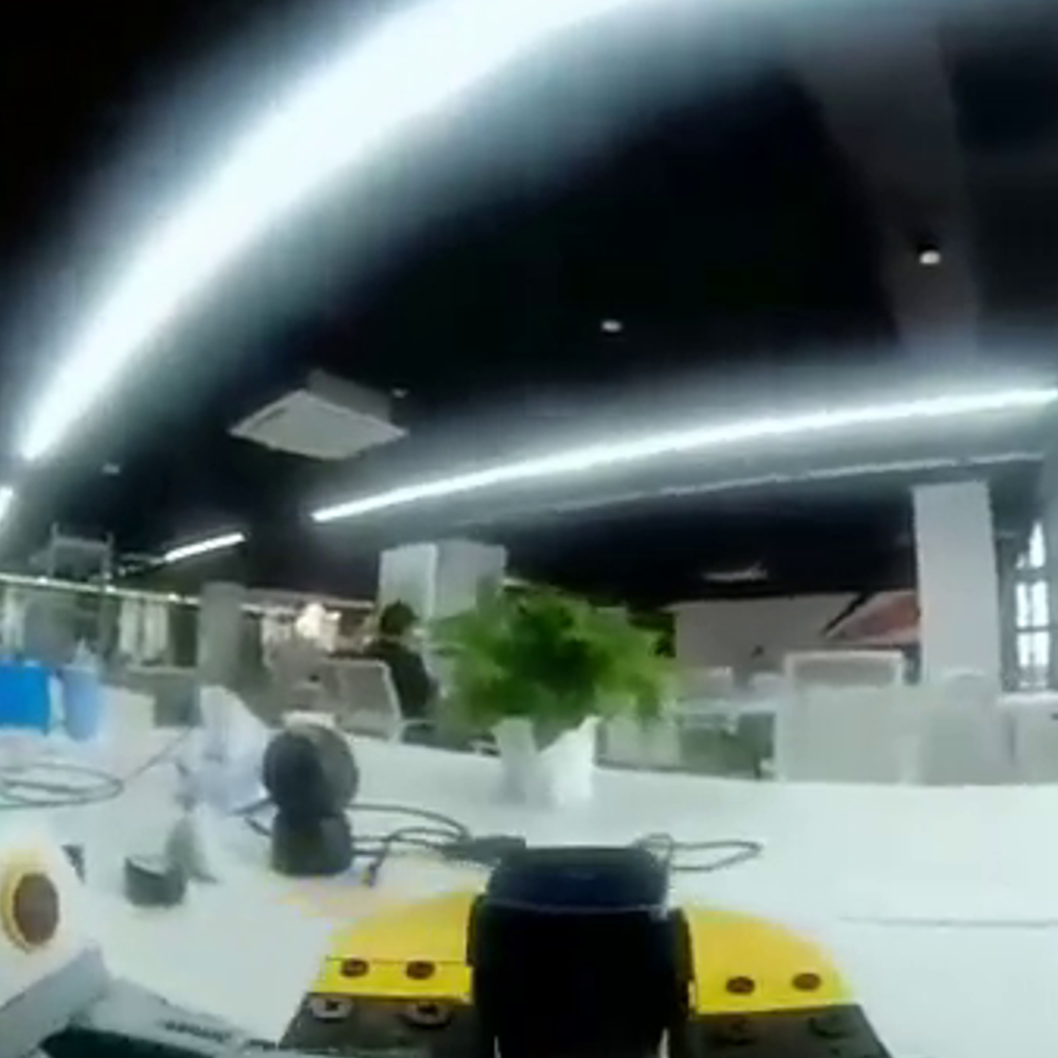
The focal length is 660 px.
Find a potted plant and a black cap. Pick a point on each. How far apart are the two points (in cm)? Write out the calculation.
Potted plant: at (546, 668), depth ≈ 86.9 cm
Black cap: at (574, 959), depth ≈ 8.6 cm
Offset in the image plane ≈ 9.3 cm
Depth offset = 86.9 − 8.6 = 78.3 cm
Distance = √(offset in the image plane² + depth offset²) = √(9.3² + 78.3²) = 78.9 cm
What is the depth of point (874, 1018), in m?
0.287
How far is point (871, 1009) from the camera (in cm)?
29.8
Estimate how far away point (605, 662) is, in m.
0.884
